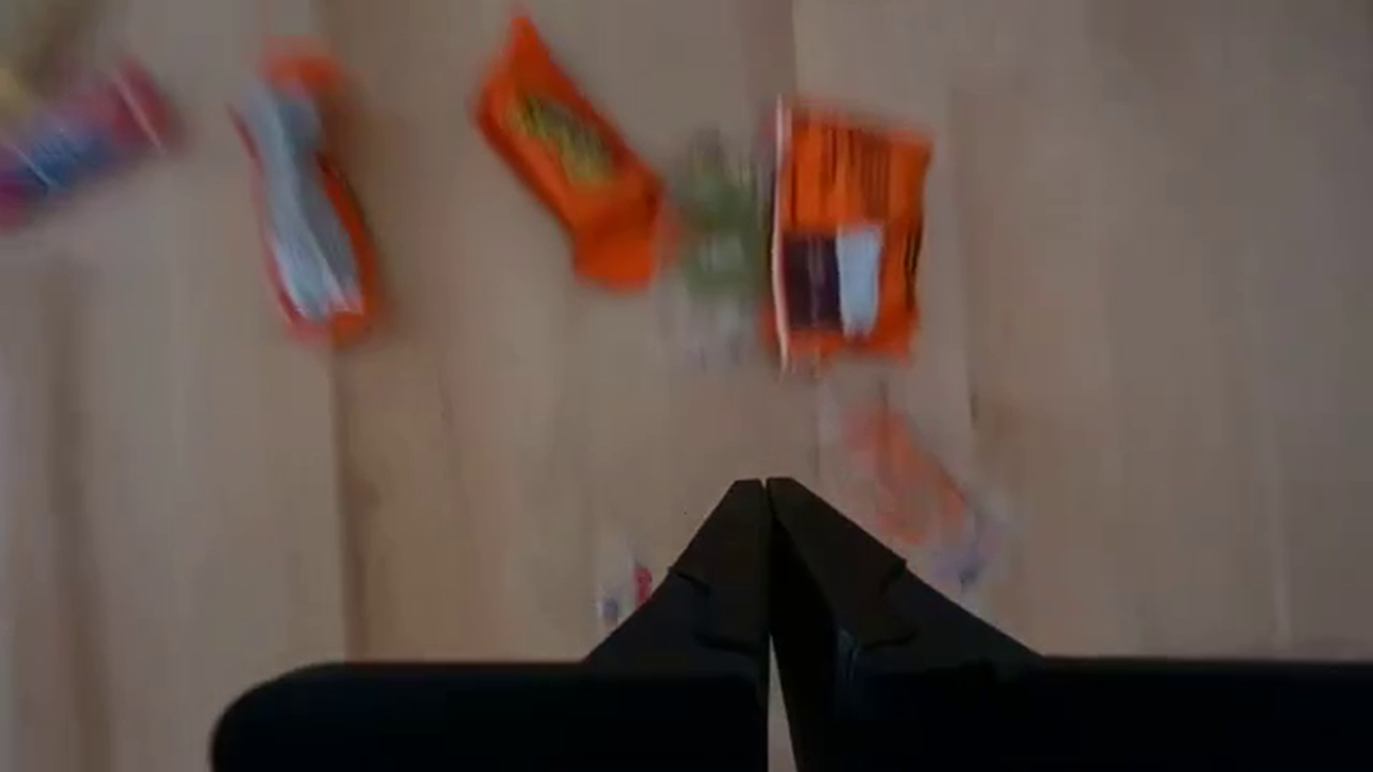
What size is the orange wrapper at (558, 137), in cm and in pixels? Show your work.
Actual span: about 7.2 cm
Edges: (502, 54), (651, 275)
Apparent span = sqrt((651 - 502)^2 + (275 - 54)^2) = 267 px
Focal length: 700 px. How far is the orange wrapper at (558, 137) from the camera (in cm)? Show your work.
Distance = focal length * actual span / apparent span = 700 * 7.2 / 267 = 18.9 cm
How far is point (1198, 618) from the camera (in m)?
0.20
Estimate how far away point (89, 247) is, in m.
0.20
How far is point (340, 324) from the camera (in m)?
0.18
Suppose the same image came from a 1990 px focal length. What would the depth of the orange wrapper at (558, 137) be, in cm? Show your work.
Distance = focal length * actual span / apparent span = 1990 * 7.2 / 267 = 53.7 cm
